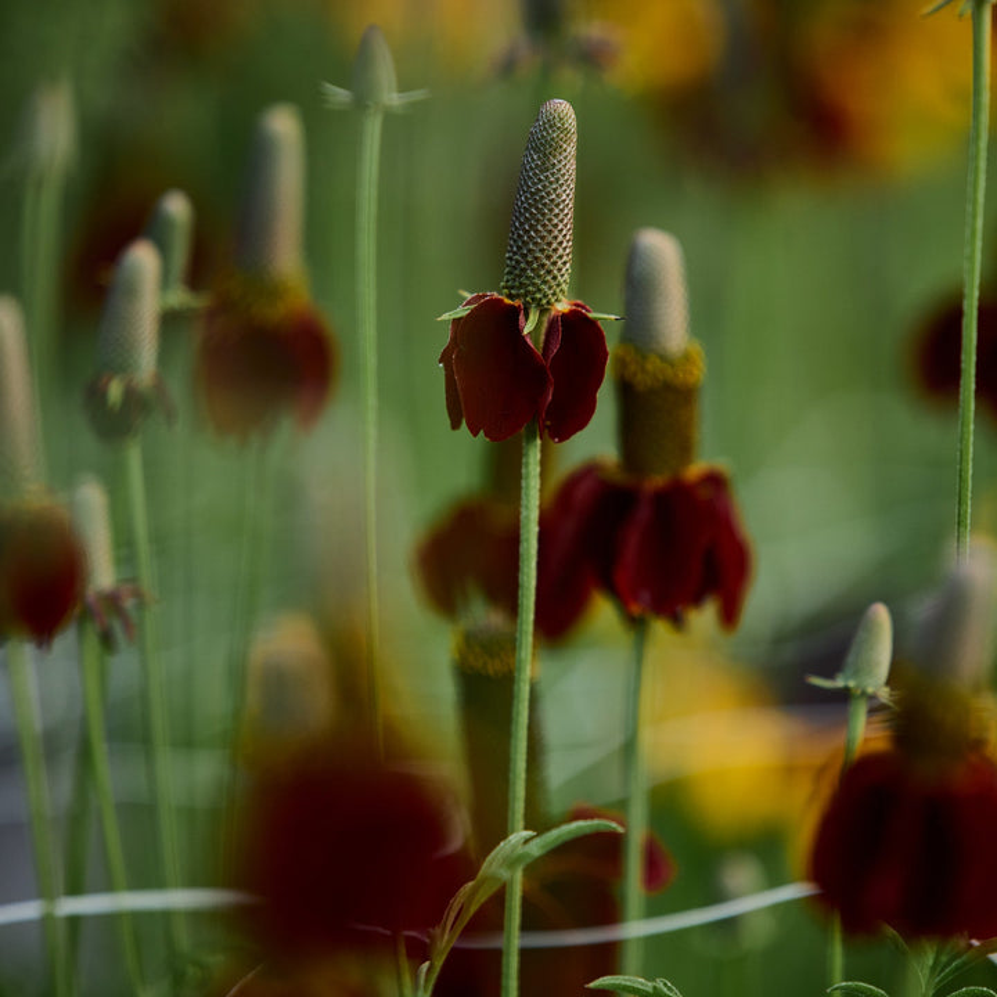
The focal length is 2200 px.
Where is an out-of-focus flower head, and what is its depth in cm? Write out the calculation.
Location: (654, 478)
Edge pixels: (634, 614), (668, 237)
Apparent size = sqrt((668 - 634)^2 + (614 - 237)^2) = 379 px
Real size ≈ 5.9 cm
Distance = focal length * real size / apparent size = 2200 * 5.9 / 379 = 34.2 cm
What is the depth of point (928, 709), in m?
0.27
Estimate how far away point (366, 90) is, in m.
0.31
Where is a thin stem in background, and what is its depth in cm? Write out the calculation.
Location: (367, 389)
Edge pixels: (373, 107), (378, 749)
Apparent size = sqrt((378 - 373)^2 + (749 - 107)^2) = 642 px
Real size ≈ 9.4 cm
Distance = focal length * real size / apparent size = 2200 * 9.4 / 642 = 32.2 cm
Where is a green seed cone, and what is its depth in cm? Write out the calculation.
Location: (543, 211)
Edge pixels: (532, 305), (557, 100)
Apparent size = sqrt((557 - 532)^2 + (305 - 100)^2) = 207 px
Real size ≈ 2.5 cm
Distance = focal length * real size / apparent size = 2200 * 2.5 / 207 = 26.6 cm
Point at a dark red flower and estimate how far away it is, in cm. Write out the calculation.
Location: (346, 853)
Edge pixels: (241, 867), (460, 837)
Apparent size = sqrt((460 - 241)^2 + (867 - 837)^2) = 221 px
Real size ≈ 2.8 cm
Distance = focal length * real size / apparent size = 2200 * 2.8 / 221 = 27.9 cm
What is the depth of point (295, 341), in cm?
39.7
